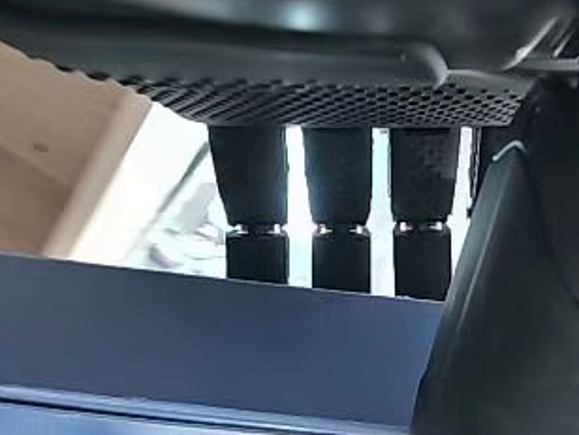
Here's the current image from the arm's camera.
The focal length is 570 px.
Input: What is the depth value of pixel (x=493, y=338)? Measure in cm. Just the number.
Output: 6.4
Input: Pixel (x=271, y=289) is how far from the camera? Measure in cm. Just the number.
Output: 12.5
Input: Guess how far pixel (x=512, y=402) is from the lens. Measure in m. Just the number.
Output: 0.063
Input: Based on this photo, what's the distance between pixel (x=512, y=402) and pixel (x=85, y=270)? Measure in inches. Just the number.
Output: 3.7
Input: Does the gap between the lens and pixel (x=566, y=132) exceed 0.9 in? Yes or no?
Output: yes
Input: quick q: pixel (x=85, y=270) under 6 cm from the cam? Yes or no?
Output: no
